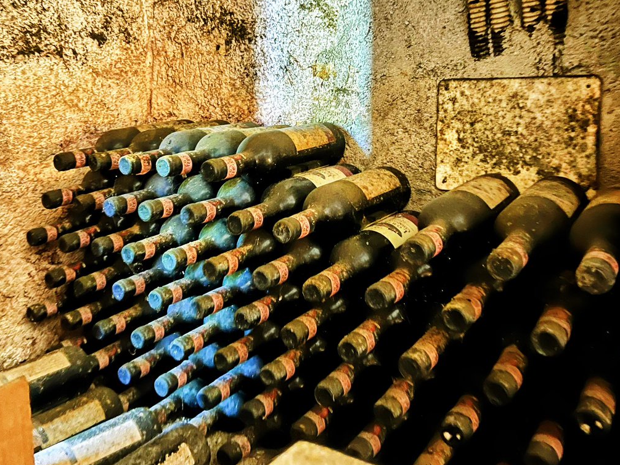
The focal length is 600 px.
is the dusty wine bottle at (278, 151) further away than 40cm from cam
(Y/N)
Y
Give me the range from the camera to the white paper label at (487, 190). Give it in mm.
750mm
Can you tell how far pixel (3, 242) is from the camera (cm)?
89.0cm
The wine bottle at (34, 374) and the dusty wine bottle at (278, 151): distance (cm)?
43.2cm
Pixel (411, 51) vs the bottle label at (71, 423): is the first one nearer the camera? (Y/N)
N
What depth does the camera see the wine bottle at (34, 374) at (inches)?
30.8in
